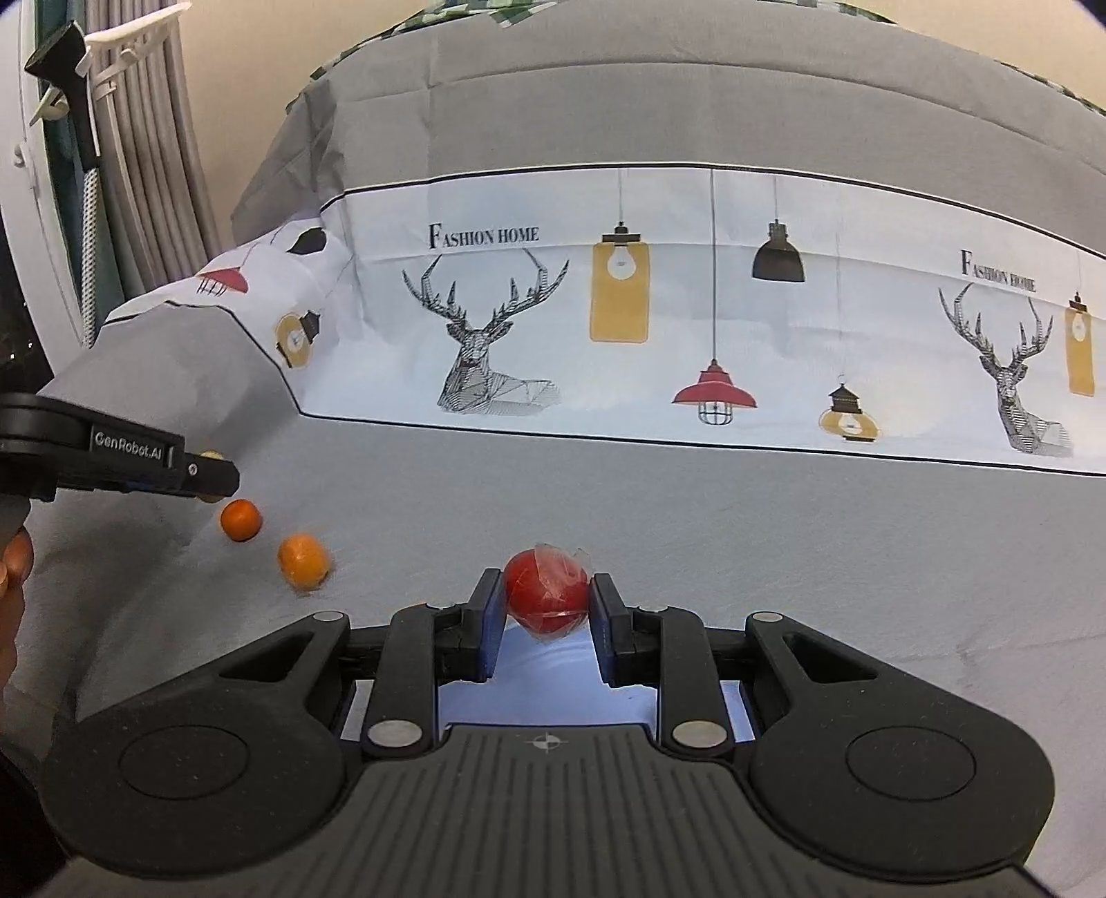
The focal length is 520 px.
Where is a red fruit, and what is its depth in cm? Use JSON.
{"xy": [547, 581], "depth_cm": 13.6}
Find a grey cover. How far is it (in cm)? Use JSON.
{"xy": [969, 578], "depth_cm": 29.0}
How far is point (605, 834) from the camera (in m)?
0.041
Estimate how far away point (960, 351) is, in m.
0.432
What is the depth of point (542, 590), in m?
0.134
